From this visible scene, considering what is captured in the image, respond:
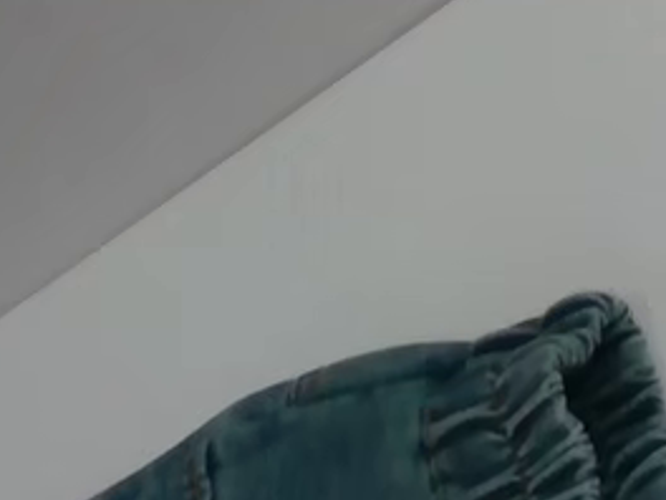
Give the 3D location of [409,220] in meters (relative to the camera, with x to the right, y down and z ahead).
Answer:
(0.021, -0.008, 0.415)

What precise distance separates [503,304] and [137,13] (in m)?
0.139

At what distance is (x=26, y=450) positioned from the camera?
48.5cm

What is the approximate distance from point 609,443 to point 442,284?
81 mm

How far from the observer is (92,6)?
431 millimetres

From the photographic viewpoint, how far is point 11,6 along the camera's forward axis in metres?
0.427

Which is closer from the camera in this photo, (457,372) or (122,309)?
(457,372)

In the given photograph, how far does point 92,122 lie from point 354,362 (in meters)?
0.134

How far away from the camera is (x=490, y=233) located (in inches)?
15.40

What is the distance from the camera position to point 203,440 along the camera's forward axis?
1.327 feet

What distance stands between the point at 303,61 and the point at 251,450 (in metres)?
0.130

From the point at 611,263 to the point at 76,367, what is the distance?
0.198m

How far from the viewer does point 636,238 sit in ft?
1.172

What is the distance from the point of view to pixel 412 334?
1.287ft

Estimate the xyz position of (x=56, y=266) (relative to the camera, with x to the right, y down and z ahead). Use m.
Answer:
(-0.092, 0.006, 0.519)

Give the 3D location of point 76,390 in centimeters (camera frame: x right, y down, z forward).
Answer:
(-7.9, 4.4, 48.2)

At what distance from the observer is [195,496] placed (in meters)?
0.398

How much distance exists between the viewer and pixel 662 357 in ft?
1.103

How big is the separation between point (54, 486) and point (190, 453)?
79mm
